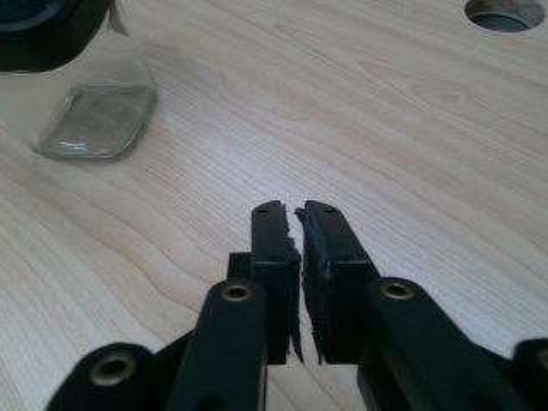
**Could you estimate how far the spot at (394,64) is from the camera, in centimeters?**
I'd say 24.6 centimeters.

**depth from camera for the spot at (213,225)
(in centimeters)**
It's 19.1 centimeters away.

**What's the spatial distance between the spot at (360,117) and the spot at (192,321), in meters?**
0.148 meters

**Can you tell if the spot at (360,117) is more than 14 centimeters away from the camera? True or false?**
true

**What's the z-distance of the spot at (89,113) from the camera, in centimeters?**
Maybe 24.4 centimeters.

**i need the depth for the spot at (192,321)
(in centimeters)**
16.4 centimeters or so.

